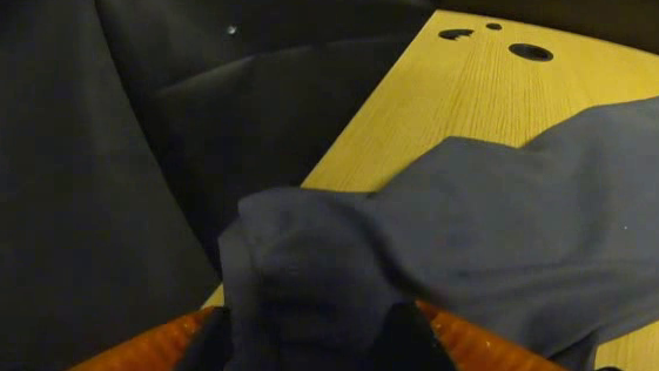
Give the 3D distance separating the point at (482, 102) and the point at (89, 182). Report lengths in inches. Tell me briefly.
The distance from the point at (482, 102) to the point at (89, 182) is 18.5 inches.

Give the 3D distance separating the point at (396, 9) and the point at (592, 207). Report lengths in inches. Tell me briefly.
The distance from the point at (396, 9) to the point at (592, 207) is 16.4 inches.

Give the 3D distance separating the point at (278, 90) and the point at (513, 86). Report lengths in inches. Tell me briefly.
The distance from the point at (278, 90) to the point at (513, 86) is 12.5 inches.

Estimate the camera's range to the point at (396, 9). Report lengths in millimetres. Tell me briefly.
From the lens, the point at (396, 9) is about 470 millimetres away.

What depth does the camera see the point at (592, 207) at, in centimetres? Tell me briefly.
Looking through the camera, the point at (592, 207) is about 18.1 centimetres away.

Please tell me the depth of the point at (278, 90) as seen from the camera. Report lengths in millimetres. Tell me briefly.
From the viewpoint of this photo, the point at (278, 90) is 507 millimetres away.

